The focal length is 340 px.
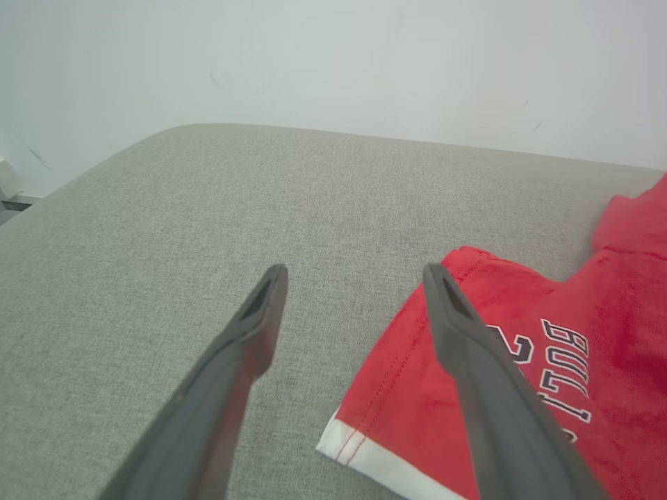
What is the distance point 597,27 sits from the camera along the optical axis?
19.69 inches

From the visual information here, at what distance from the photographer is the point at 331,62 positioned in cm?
59.7

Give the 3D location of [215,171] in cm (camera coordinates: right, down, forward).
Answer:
(-12.0, -8.0, 35.0)

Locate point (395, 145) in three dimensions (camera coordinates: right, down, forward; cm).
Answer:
(7.9, -13.3, 42.7)

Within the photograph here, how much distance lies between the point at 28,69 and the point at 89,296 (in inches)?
29.64

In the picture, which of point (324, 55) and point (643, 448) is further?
point (324, 55)

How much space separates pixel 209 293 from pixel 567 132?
677 millimetres

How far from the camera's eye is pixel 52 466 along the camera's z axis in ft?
0.485

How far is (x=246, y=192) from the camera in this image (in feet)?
1.024

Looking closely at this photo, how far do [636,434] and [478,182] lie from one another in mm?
249

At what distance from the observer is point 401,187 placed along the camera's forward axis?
1.055ft

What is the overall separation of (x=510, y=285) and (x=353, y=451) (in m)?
0.139

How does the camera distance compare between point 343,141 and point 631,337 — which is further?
point 343,141

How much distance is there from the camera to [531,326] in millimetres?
182

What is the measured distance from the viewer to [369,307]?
210 mm

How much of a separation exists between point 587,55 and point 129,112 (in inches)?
33.48

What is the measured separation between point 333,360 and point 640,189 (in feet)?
1.333

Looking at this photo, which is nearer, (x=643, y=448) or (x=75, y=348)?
(x=643, y=448)

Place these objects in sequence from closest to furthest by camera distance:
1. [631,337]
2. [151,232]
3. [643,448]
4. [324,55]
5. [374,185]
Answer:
[643,448] < [631,337] < [151,232] < [374,185] < [324,55]

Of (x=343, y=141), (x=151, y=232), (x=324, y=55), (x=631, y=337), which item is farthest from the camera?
(x=324, y=55)

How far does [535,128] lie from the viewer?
1.961 ft

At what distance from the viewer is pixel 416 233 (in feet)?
0.865

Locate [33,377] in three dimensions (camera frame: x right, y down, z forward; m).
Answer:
(-0.160, 0.068, 0.177)
